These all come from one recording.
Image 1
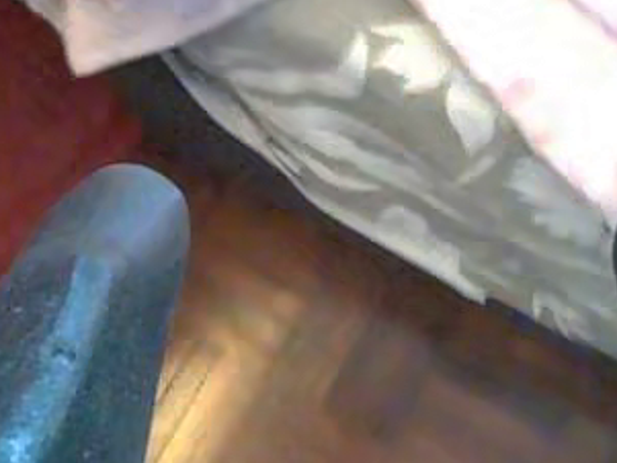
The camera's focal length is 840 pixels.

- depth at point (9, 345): 2.6 in.
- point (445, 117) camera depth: 13.9 in.
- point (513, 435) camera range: 28.3 in.
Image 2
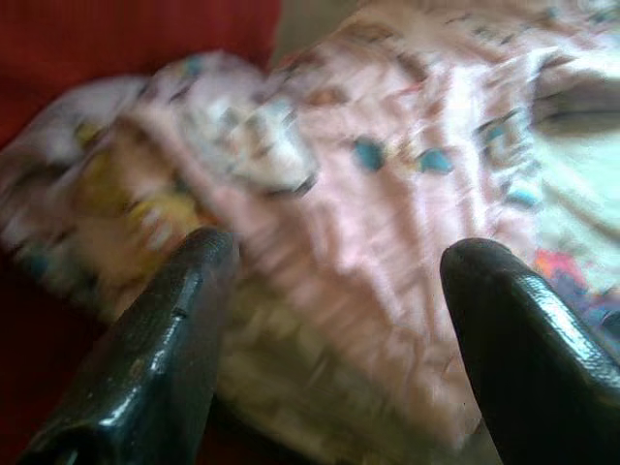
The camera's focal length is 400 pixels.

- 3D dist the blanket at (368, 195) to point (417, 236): 3.1 in.
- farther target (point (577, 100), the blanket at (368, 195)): Point (577, 100).
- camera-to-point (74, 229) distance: 16.2 in.
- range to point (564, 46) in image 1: 12.4 in.
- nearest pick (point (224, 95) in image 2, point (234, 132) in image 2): Point (234, 132) in image 2.
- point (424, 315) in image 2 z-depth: 14.8 in.
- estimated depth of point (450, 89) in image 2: 24.5 in.
